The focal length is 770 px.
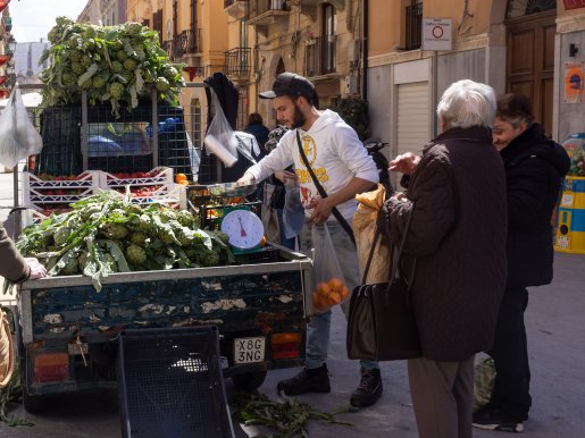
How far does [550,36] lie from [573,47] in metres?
1.19

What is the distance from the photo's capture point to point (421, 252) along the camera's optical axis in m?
3.25

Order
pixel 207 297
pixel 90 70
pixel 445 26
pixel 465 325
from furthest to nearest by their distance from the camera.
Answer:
pixel 445 26
pixel 90 70
pixel 207 297
pixel 465 325

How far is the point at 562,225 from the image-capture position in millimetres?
10264

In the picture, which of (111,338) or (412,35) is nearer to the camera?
(111,338)

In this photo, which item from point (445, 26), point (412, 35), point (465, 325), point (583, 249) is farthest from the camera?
point (412, 35)

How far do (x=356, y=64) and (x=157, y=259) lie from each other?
597 inches

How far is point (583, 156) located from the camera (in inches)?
399

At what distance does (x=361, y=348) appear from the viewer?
3484mm

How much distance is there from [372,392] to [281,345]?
806mm

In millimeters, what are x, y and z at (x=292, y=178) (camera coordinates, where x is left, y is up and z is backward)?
(4, 269, -5127)

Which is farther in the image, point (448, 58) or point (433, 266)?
point (448, 58)

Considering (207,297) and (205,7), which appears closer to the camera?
(207,297)

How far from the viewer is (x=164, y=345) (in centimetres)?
381

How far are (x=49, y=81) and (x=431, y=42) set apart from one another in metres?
9.25

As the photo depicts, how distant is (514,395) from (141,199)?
108 inches

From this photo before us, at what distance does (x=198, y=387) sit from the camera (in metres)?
3.80

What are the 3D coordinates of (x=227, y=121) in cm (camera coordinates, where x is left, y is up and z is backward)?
(58, 87, -680)

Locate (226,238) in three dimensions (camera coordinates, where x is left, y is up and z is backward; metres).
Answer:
(0.37, -0.11, -4.32)

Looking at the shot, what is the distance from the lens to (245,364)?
13.4 ft

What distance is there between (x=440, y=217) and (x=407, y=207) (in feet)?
0.54

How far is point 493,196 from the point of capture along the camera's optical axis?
329 centimetres

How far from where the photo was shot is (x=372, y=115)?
1826cm
